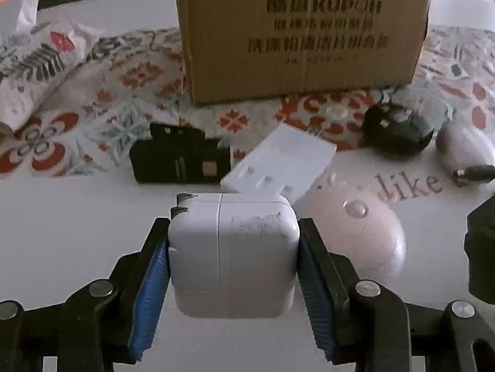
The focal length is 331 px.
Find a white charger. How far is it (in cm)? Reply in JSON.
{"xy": [235, 254], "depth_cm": 10.0}
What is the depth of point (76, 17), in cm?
56.8
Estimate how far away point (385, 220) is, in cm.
16.0
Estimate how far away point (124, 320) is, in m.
0.067
